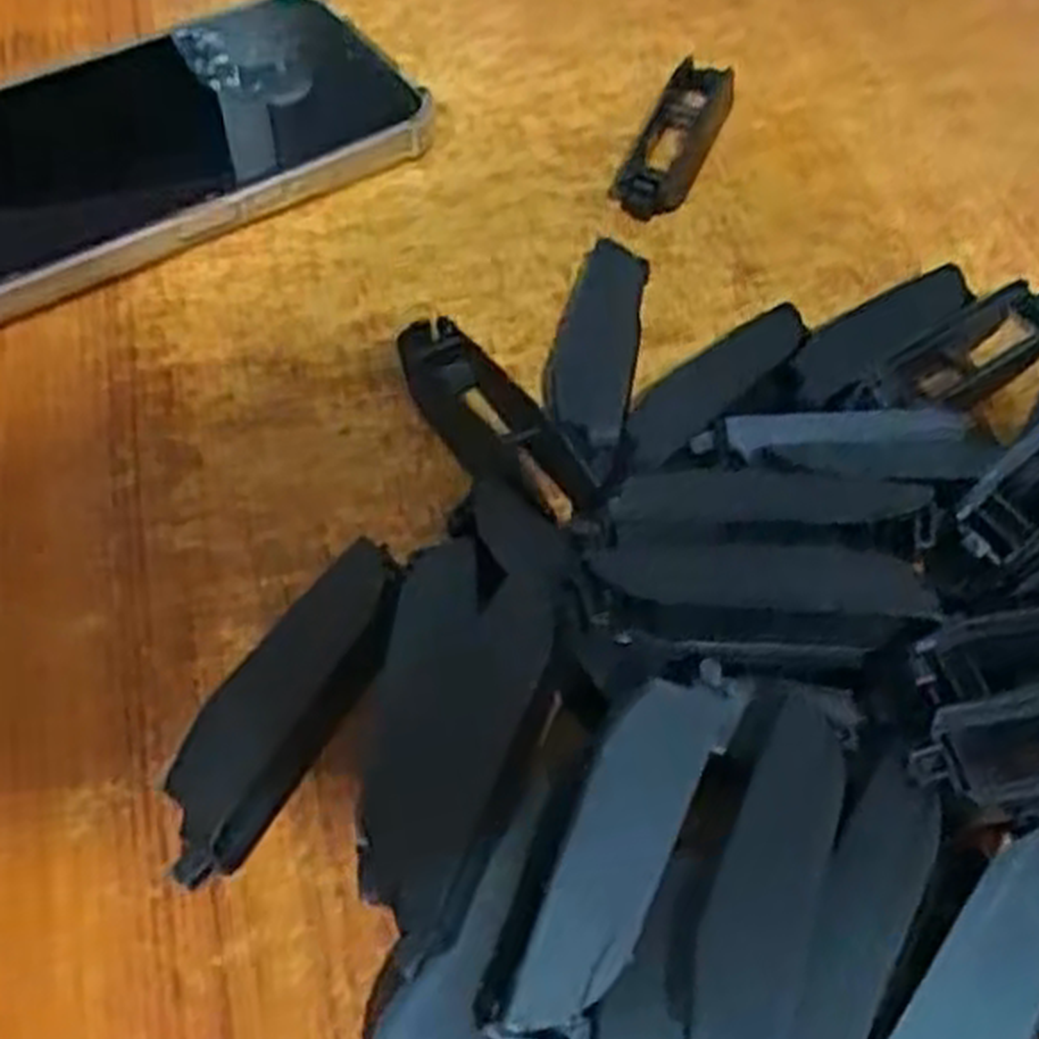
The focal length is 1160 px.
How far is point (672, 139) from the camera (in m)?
0.34
